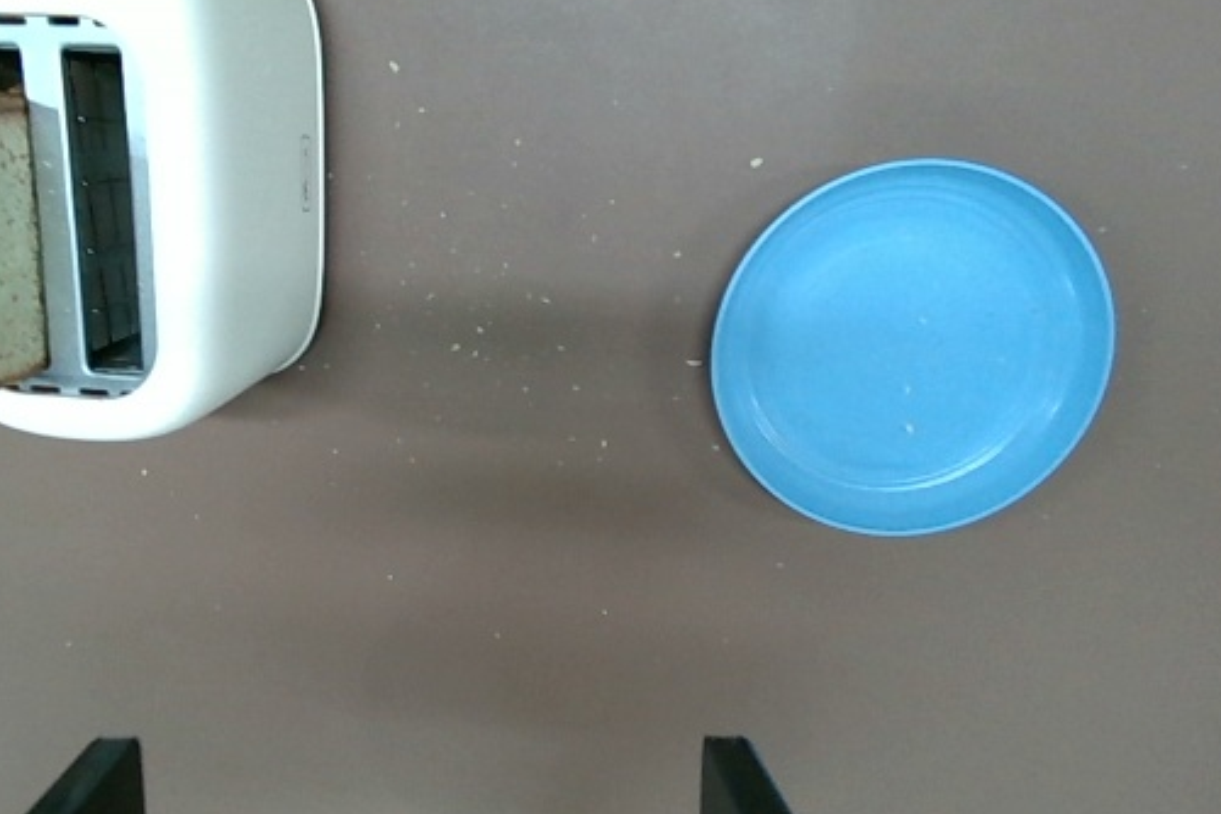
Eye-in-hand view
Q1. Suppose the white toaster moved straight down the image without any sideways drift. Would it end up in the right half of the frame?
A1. no

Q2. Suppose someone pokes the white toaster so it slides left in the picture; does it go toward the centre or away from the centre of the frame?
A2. away from the centre

